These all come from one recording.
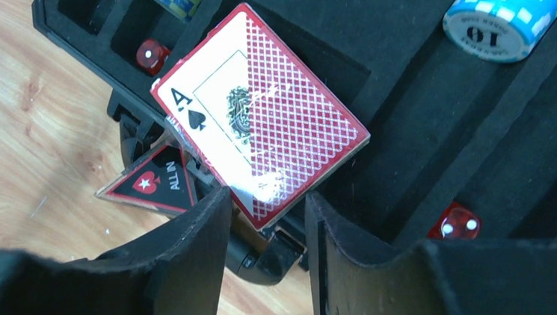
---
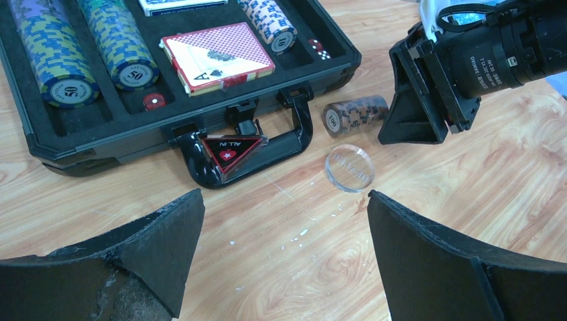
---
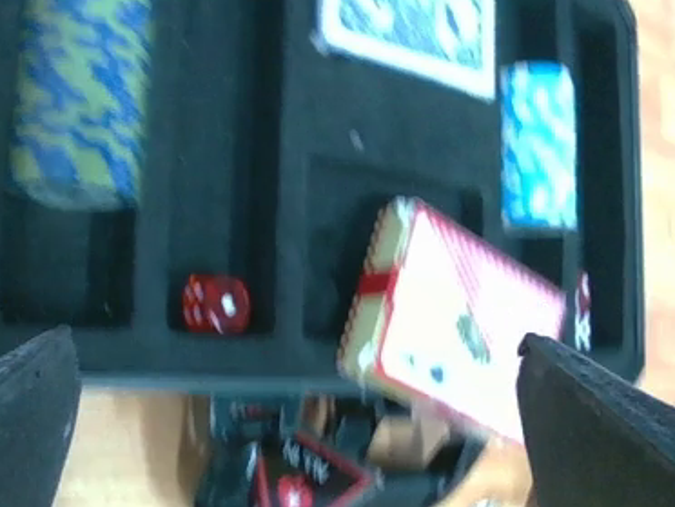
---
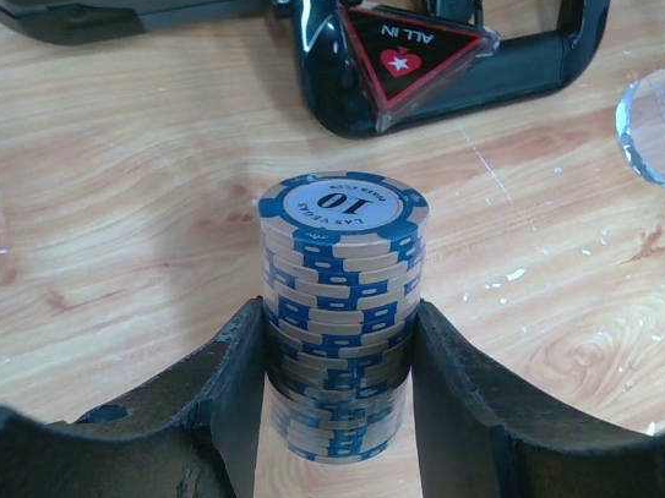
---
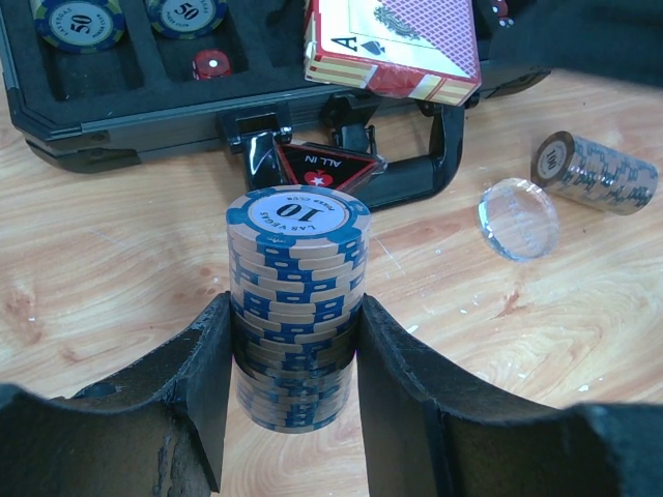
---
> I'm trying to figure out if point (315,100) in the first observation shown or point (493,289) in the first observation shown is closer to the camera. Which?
point (493,289) in the first observation shown
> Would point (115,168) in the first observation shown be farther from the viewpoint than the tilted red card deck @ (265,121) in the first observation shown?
yes
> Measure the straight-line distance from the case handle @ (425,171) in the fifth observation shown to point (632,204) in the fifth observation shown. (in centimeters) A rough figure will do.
around 15 cm
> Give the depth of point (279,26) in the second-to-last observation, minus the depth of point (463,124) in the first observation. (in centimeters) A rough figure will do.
6 cm
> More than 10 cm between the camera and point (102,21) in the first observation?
yes
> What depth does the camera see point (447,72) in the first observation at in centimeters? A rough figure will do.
around 17 cm
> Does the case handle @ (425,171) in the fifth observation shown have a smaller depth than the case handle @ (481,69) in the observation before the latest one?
no
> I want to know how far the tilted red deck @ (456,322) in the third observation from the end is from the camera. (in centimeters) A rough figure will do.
around 29 cm
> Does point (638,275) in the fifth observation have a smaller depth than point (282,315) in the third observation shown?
no
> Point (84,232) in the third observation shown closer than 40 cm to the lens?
yes
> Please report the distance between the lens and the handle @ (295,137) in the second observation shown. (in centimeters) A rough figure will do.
around 30 cm
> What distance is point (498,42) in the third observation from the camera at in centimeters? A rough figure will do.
around 36 cm
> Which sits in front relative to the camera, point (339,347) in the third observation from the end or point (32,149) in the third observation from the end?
point (32,149) in the third observation from the end
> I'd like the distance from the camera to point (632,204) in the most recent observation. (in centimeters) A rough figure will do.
around 31 cm
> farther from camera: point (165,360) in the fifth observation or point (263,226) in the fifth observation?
point (263,226) in the fifth observation
